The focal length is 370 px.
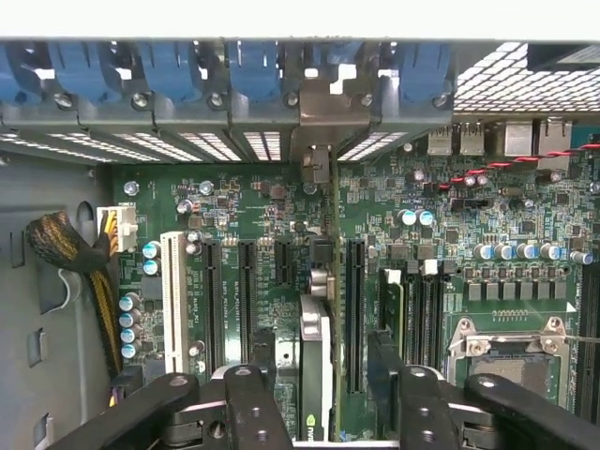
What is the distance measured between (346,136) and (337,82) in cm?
2.6

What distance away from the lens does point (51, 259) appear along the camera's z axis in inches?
5.53

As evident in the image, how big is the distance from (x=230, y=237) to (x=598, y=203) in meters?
0.220

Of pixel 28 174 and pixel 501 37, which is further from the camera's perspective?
pixel 28 174

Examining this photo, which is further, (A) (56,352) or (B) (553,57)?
(A) (56,352)

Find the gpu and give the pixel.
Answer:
(316, 348)

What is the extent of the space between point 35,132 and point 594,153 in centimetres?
27.7

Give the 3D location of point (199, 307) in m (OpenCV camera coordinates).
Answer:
(-0.058, 0.045, 0.213)

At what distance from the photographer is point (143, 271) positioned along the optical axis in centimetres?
21.0

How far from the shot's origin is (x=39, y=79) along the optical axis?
94 mm

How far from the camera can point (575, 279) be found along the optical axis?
221 mm

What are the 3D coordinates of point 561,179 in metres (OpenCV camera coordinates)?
(0.155, -0.030, 0.216)

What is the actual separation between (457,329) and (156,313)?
7.01 inches

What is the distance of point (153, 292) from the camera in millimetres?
206

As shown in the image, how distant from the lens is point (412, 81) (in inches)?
3.58

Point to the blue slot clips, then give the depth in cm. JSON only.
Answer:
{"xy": [252, 80], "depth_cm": 8.8}

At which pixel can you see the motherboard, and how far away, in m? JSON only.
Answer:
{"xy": [450, 253], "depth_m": 0.217}

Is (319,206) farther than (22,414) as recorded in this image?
Yes

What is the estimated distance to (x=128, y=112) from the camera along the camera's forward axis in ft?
0.324

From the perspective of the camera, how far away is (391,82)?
0.330 ft
